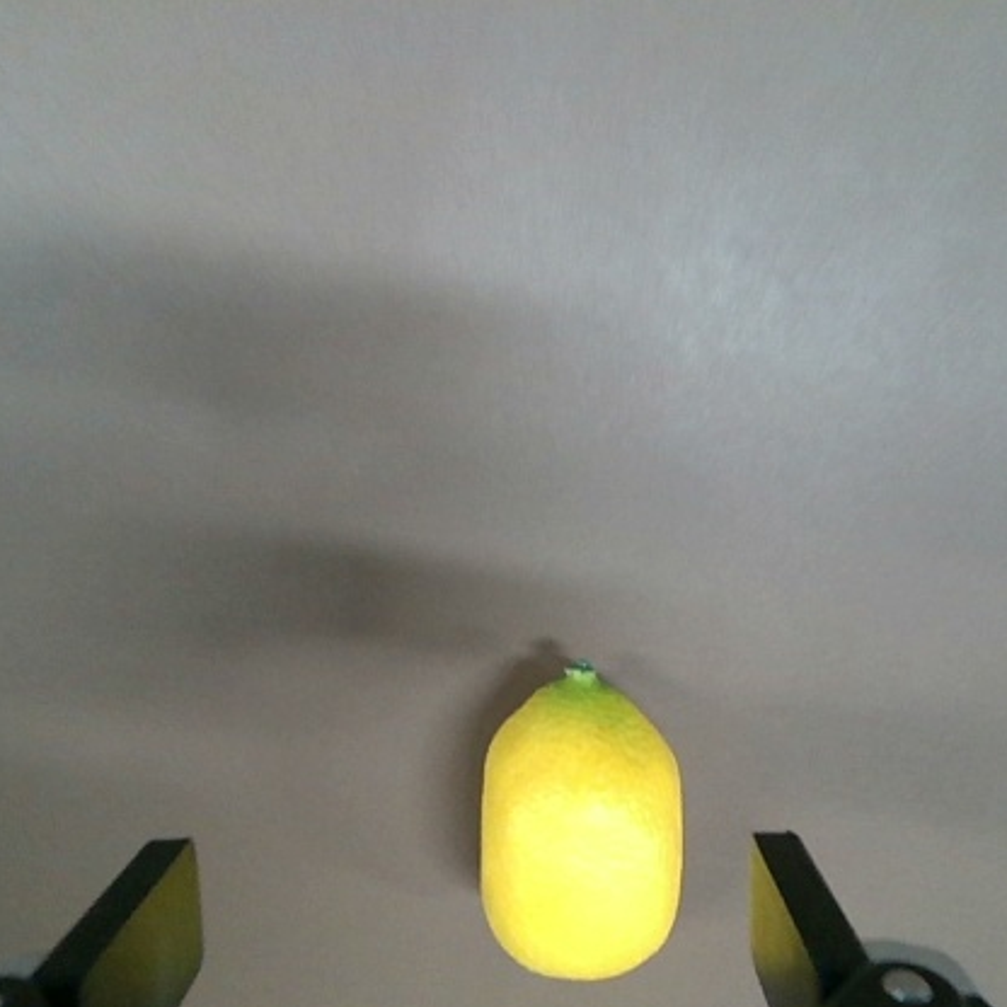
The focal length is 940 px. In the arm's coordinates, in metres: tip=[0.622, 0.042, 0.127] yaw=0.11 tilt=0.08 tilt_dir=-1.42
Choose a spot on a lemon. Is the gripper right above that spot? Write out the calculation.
Lemon: at (582, 829)
Going straight down, the gripper lands at: (497, 620)
Error right in the image ≈ 0.022 m
Error up in the image ≈ -0.037 m
Image right, in the arm's axes = (cos(yaw), sin(yaw)) = (cos(0.11), sin(0.11)) = (0.994, 0.110)
Image up, in the arm's axes = (-sin(yaw), cos(yaw)) = (-0.110, 0.994)
Move = error right × image right + error up × image up = 0.022 × (0.994, 0.110) + (-0.037) × (-0.110, 0.994) = (0.026, -0.034) m
Target = tip + move = (0.622, 0.042) + (0.026, -0.034) = (0.648, 0.008) m
Length of the move = √(0.026² + (-0.034)²) = 0.043 m
Lined up (within 0.02 m)? 0.043 ≥ 0.02, so no
